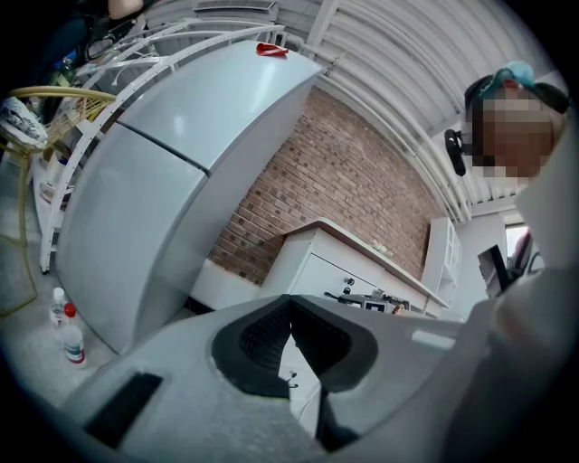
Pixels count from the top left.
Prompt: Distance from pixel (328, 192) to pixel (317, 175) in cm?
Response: About 16.0 centimetres.

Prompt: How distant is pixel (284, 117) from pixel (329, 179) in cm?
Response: Close to 65.5 centimetres.

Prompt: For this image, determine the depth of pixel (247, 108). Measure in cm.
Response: Roughly 31.8 centimetres.

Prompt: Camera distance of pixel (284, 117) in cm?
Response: Roughly 55.0 centimetres from the viewpoint.

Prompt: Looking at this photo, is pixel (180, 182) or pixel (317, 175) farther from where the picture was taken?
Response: It would be pixel (317, 175).

